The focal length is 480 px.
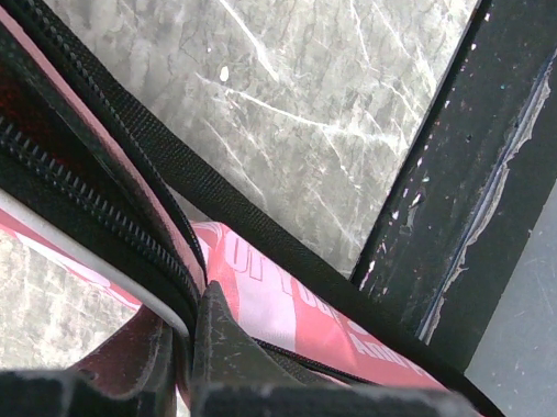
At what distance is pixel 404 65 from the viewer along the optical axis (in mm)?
318

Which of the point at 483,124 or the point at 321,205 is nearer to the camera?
the point at 321,205

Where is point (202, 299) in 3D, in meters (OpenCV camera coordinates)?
(-0.020, 0.023, 0.120)

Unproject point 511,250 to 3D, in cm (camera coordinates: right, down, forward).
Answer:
(16.9, 3.2, 37.2)

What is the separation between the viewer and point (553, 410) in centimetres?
42.1

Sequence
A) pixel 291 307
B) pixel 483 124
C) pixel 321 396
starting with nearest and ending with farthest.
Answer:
pixel 321 396 → pixel 291 307 → pixel 483 124

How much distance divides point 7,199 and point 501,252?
1.182ft

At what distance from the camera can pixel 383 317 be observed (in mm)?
327

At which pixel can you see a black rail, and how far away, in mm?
(464, 187), 349 mm

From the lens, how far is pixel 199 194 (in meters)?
0.27

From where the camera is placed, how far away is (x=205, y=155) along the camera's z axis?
273 millimetres

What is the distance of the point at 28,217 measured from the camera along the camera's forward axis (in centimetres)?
7.9

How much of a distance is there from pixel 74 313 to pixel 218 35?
0.18 m

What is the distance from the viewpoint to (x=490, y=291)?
37.0cm

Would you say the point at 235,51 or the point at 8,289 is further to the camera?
the point at 235,51

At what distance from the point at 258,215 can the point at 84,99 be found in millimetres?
184

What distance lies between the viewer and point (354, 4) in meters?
0.30

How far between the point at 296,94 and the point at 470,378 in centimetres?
25.5
